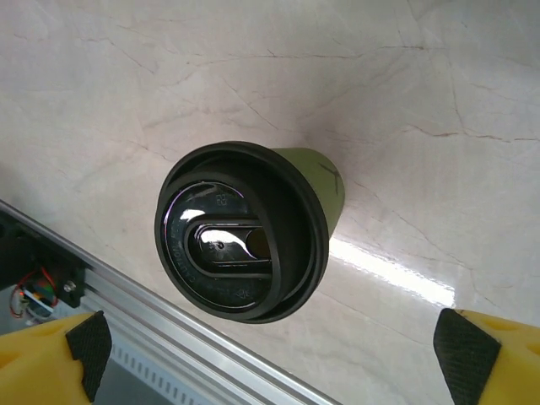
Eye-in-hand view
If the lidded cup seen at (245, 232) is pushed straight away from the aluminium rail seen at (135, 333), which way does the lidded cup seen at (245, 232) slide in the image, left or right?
right

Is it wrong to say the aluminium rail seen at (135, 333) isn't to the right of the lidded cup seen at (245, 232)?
no

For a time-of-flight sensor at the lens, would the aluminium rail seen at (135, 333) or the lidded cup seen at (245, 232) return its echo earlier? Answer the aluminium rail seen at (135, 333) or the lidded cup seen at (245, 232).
the lidded cup

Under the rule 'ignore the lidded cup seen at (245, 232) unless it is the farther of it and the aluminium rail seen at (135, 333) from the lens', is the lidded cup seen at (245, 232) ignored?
yes

